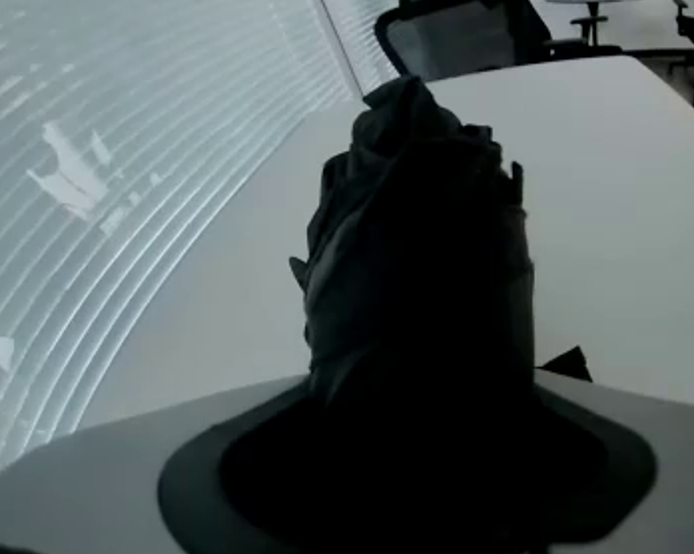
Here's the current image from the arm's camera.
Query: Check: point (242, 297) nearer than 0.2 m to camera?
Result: Nope.
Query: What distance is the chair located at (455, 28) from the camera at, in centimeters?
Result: 81.4 cm.
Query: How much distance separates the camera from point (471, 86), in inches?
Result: Roughly 15.9 in from the viewpoint.
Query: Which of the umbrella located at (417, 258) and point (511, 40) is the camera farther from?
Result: point (511, 40)
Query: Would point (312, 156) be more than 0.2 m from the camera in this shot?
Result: Yep.
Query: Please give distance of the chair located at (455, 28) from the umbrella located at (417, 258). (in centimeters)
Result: My estimate is 119.3 cm.
